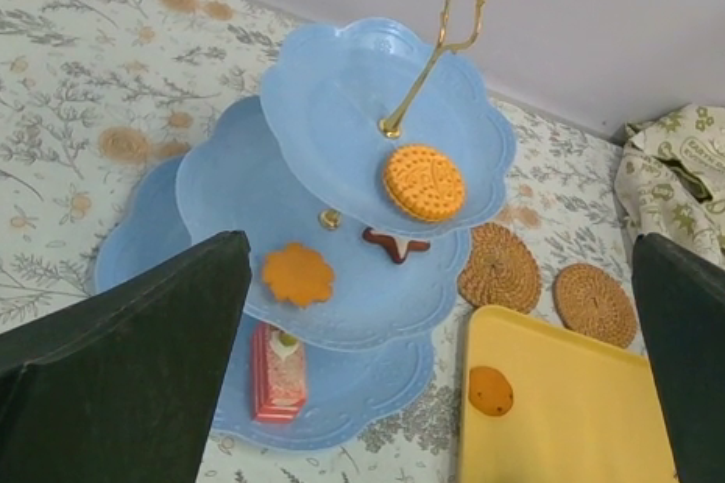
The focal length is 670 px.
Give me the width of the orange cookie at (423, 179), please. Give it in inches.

1.9 inches

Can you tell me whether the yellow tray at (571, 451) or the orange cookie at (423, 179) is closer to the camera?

the orange cookie

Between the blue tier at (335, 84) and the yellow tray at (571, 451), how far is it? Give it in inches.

14.6 inches

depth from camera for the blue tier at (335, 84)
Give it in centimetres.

39.5 centimetres

